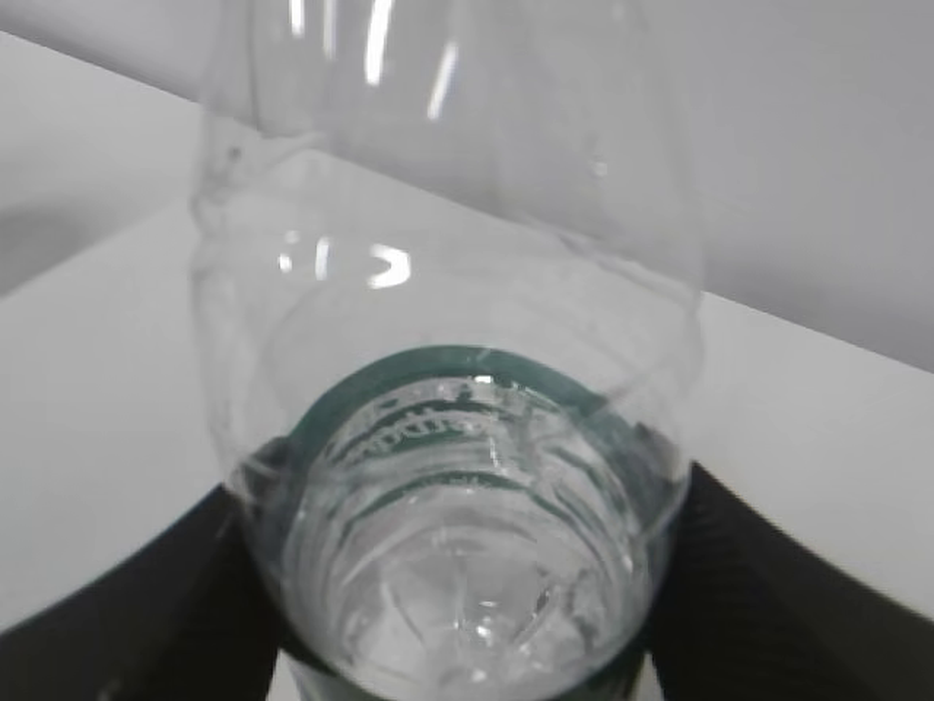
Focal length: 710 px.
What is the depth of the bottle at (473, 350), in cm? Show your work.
True size ≈ 20.2 cm
Edges: (200, 350), (698, 350)
Size in pixels = 698 − 200 = 498 px
Distance = focal length × true size ÷ size in pixels = 710 × 20.2 ÷ 498 = 28.8 cm
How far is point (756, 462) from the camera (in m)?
0.247
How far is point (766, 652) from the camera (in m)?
0.070
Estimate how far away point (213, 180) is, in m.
0.403
